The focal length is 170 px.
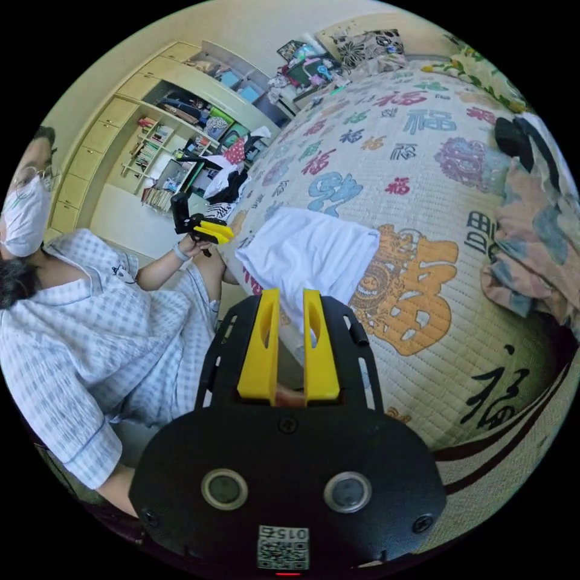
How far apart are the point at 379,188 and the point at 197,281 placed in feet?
1.945

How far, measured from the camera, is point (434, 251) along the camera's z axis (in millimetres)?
166

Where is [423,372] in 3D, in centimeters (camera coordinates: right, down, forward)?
(14.6, 8.5, 14.1)

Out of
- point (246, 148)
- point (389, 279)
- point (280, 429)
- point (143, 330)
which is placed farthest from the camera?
point (246, 148)

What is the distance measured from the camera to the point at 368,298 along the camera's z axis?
0.714ft

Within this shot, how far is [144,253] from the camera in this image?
2.112 m

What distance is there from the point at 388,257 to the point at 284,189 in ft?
1.318

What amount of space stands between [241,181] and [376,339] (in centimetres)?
90.8

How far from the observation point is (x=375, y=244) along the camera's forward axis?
0.221 meters

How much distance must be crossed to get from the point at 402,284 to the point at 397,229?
0.085m

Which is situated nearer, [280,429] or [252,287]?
[280,429]

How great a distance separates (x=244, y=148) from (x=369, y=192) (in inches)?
52.09

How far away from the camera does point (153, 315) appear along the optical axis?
0.296 m

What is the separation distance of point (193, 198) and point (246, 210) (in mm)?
1945

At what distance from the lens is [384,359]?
177 millimetres

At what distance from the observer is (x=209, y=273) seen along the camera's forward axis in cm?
60.0

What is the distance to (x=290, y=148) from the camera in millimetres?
575

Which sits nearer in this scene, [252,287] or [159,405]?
[159,405]

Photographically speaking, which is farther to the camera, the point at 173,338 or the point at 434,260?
the point at 173,338

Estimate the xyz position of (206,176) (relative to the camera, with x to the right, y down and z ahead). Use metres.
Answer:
(-1.203, -1.681, 1.916)

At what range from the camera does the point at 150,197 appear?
1.516 meters

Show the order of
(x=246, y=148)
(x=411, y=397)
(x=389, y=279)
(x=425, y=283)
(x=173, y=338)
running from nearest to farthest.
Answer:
(x=411, y=397)
(x=425, y=283)
(x=389, y=279)
(x=173, y=338)
(x=246, y=148)

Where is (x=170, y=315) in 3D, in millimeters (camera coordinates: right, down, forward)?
(-263, 46, 316)
